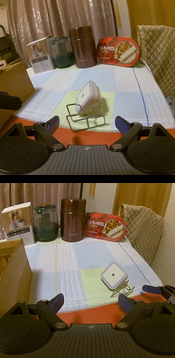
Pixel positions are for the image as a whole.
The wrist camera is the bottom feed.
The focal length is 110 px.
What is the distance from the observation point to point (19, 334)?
4.5 centimetres

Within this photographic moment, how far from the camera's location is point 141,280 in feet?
1.069

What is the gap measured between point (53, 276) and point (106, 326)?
27.4 cm

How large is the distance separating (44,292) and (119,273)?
0.209 metres

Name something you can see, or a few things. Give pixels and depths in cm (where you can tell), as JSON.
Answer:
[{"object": "white square plug-in night light", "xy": [114, 275], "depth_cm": 28.1}, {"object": "red meal tray", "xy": [105, 227], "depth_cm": 46.8}, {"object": "white product box", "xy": [19, 222], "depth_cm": 32.8}, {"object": "brown flask", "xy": [72, 221], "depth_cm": 40.2}, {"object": "green glass jar", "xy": [46, 224]}, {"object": "open cardboard box", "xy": [14, 270], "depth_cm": 17.1}]

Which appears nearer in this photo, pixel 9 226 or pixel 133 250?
pixel 9 226

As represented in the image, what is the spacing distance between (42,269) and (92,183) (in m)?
0.830

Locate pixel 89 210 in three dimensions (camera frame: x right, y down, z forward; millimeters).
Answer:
(13, -568, 889)

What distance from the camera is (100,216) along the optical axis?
44.9cm

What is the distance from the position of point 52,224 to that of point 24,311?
426 mm

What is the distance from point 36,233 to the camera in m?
0.412

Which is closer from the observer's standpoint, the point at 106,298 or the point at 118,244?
the point at 106,298

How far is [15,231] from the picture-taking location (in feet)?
1.131

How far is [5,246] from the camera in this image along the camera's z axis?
206 mm

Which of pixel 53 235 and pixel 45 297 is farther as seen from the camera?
pixel 53 235

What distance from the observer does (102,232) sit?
0.484m

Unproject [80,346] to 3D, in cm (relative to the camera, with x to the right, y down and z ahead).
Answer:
(-0.4, 3.9, 4.4)

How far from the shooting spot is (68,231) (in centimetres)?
43.0
